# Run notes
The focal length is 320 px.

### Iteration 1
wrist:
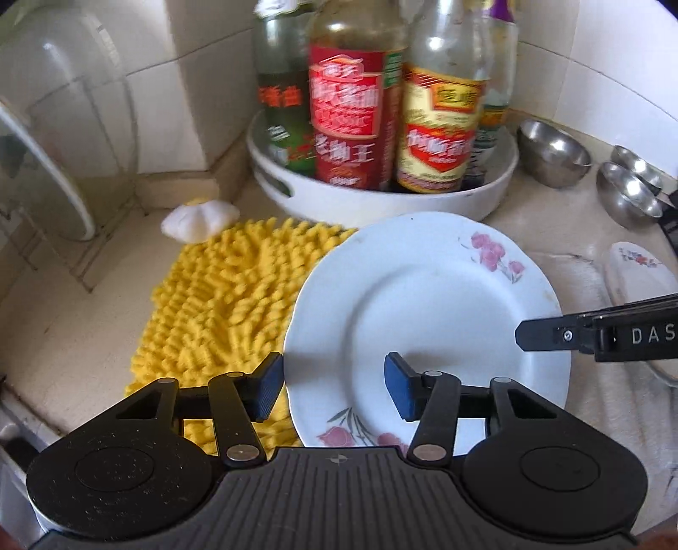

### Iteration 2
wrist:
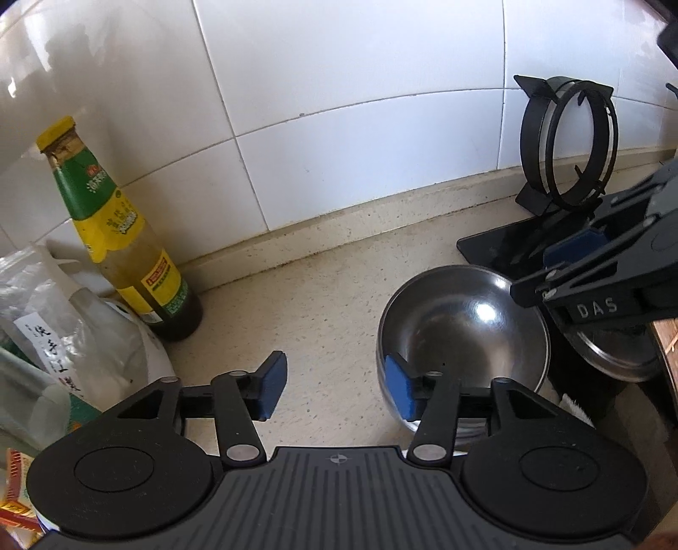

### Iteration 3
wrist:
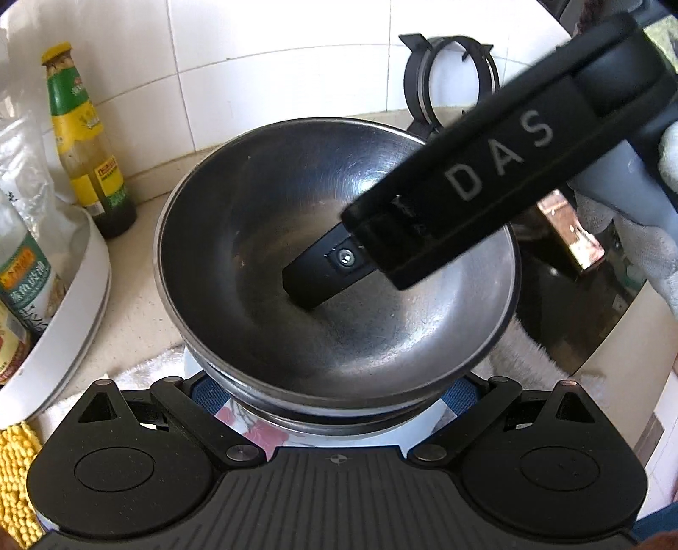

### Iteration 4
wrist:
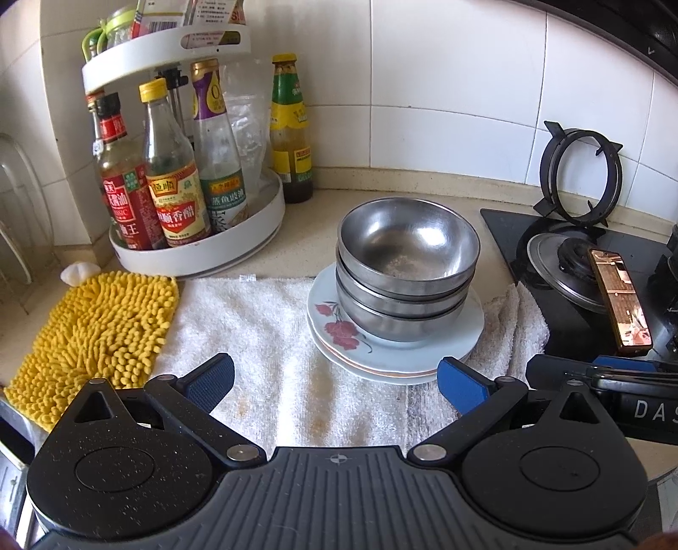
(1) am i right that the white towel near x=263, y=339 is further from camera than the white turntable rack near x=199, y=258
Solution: No.
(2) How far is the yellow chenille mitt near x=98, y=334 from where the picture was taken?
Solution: 30.0 cm.
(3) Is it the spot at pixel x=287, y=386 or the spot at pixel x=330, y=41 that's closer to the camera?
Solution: The spot at pixel x=287, y=386.
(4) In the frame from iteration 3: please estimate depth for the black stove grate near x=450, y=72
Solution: 47.0 cm.
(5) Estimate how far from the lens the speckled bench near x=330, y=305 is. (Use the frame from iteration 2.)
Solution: 33.6 cm.
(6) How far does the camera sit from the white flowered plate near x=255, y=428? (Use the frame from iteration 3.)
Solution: 16.3 cm.
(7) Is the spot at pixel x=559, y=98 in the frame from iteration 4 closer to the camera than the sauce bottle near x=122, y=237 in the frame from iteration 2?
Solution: No.
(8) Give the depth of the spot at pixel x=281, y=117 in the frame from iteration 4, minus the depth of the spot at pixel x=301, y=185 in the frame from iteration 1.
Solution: 20.4 cm.
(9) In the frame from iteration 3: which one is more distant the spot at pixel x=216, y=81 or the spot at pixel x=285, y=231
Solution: The spot at pixel x=216, y=81.
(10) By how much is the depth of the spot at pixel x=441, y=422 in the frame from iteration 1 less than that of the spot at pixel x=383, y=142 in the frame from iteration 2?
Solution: 25.2 cm.
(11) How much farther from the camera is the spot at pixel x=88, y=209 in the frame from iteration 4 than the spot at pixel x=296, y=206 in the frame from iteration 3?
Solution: 25.8 cm.
